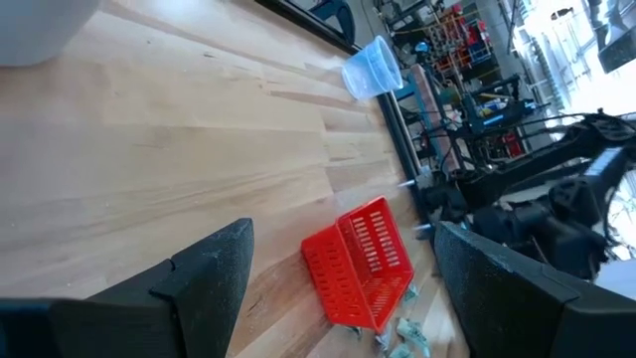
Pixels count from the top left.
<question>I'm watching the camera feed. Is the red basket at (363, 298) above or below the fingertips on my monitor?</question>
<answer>Below.</answer>
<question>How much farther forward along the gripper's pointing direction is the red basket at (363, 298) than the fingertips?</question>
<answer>5.9 inches.</answer>
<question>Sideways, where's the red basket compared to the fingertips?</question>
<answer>Right 1.2 inches.</answer>
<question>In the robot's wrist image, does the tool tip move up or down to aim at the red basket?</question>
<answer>Down.</answer>
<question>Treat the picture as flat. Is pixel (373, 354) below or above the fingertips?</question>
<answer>Below.</answer>
